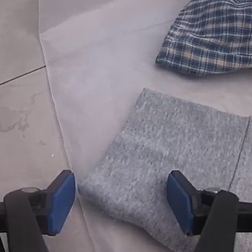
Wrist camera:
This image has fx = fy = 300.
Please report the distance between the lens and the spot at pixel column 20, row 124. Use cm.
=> Estimated at 20.6 centimeters.
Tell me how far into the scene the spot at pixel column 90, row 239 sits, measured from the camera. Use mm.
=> Maybe 159 millimeters.
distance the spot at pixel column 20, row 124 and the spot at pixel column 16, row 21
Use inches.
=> Somewhere around 5.3 inches.
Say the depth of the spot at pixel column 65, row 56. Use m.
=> 0.241 meters, roughly.
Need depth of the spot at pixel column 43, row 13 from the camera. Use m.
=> About 0.248 meters from the camera.
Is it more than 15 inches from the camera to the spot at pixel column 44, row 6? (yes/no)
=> No.
